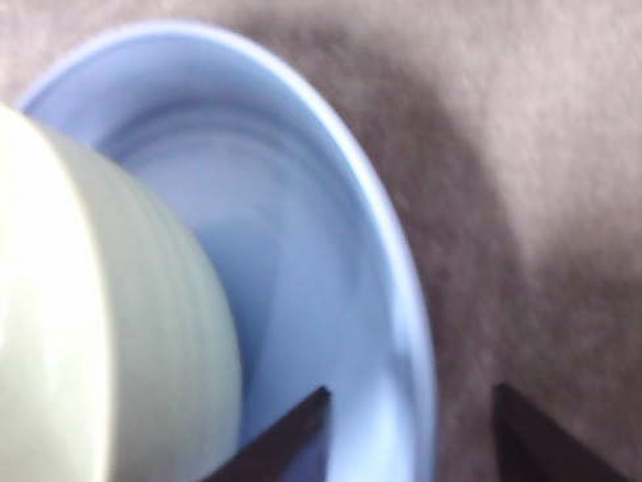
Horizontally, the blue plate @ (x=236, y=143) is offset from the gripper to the left.
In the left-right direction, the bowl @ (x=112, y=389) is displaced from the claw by 4.8 cm left.
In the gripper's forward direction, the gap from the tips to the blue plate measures 6.5 cm.
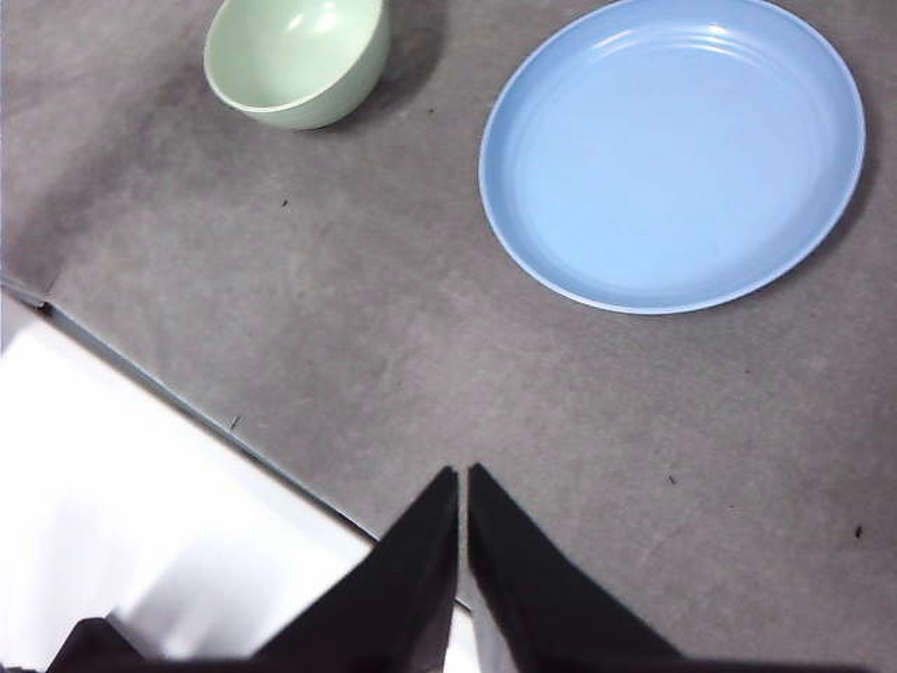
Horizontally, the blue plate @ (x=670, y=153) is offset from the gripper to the right.
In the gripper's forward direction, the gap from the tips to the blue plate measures 27.4 cm.
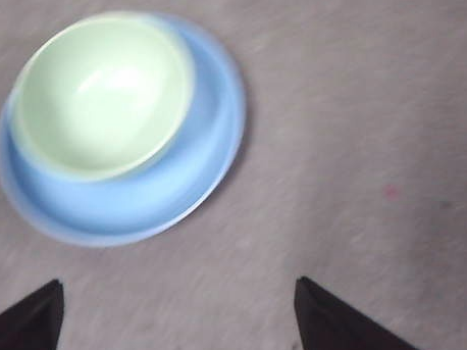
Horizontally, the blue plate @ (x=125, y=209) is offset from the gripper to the left.
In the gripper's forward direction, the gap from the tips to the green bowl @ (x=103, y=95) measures 29.7 cm.
